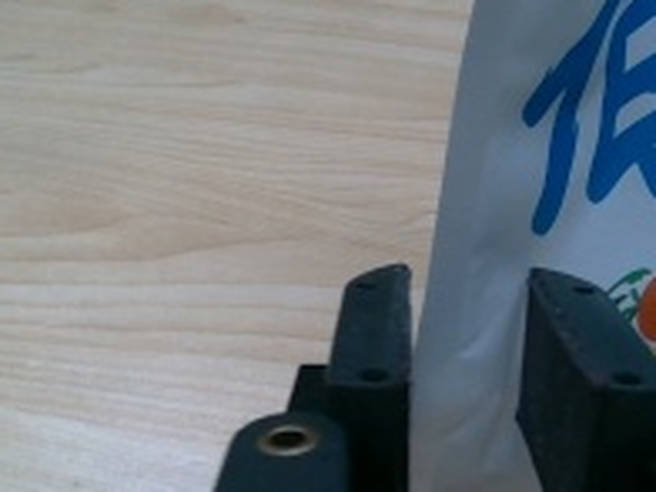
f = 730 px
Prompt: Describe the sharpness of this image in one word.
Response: Blurry

Prompt: Hey, which is nearer the camera, the surface at column 235, row 41 or the point at pixel column 634, row 118? Reply in plain English.
Response: Pretty sure it's the point at pixel column 634, row 118.

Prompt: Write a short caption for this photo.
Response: Gripper over a printed white package

Prompt: camera to the surface at column 272, row 68 distance pls
Reply in plain English.
Response: It's about 33.9 centimeters away.

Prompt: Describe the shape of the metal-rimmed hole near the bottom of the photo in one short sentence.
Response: It is round, appearing as an oval from this angle.

Prompt: Guess how far the surface at column 306, row 440 is from the lens. Reply in plain English.
Response: The camera is 7.0 centimeters from the surface at column 306, row 440.

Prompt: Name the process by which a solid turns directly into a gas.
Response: Sublimation

